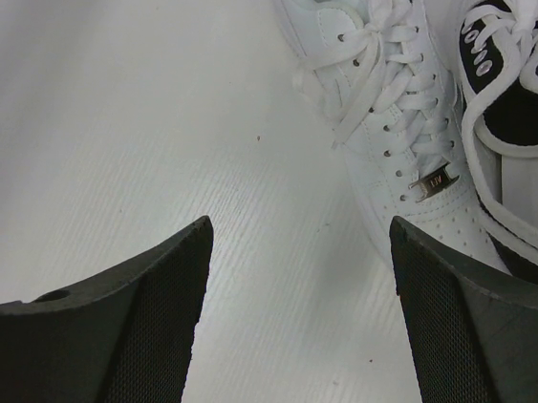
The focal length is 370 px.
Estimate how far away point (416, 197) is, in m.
0.203
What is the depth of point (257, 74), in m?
0.292
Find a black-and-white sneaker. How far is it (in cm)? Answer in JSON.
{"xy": [533, 32], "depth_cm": 21.2}
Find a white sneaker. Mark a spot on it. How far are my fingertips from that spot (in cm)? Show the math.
Where the fingertips would meet: pixel (299, 226), depth: about 14.9 cm
White sneaker: pixel (349, 1), depth: about 18.6 cm
Ahead = object depth - fingertip depth = 18.6 - 14.9 = 3.7 cm
Right of the fingertips: about 2.5 cm
Down from the fingertips: about -10.7 cm
Distance = sqrt(ahead^2 + right^2 + down^2) = sqrt(3.7^2 + 2.5^2 + (-10.7)^2) = 11.6 cm
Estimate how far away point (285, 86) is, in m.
0.289
